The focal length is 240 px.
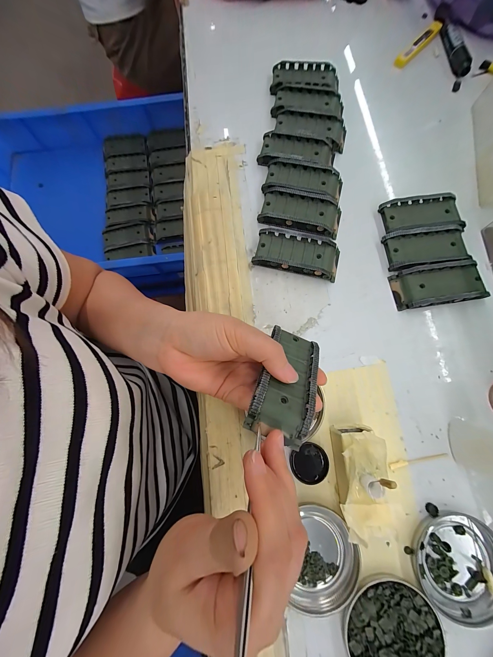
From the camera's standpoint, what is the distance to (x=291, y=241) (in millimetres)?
281

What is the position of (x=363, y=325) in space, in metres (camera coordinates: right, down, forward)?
(0.132, -0.004, 0.269)

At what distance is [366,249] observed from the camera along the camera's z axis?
0.965 feet

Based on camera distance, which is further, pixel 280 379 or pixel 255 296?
pixel 255 296

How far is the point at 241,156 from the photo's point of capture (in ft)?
1.079

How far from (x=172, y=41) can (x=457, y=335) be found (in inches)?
36.87

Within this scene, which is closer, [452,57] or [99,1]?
[452,57]

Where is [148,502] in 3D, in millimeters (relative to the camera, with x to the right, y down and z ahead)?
(-96, 171, 236)

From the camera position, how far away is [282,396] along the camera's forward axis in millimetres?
177

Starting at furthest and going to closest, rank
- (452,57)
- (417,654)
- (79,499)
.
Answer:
(452,57), (417,654), (79,499)

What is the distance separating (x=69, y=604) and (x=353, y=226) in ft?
1.355

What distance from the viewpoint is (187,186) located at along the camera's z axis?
1.071 feet

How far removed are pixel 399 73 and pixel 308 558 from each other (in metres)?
0.631

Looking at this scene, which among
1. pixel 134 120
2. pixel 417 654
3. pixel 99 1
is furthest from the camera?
pixel 99 1

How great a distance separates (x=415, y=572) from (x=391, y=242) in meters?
0.326

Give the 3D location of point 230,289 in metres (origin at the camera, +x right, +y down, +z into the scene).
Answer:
(-0.018, -0.044, 0.274)

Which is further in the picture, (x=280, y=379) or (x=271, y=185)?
(x=271, y=185)

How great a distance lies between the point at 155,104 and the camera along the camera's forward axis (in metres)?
0.481

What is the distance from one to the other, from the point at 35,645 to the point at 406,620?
266mm

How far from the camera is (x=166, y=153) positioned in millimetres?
524

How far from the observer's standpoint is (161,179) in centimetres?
51.0

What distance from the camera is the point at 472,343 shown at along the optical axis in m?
0.263

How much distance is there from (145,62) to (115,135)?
373 mm
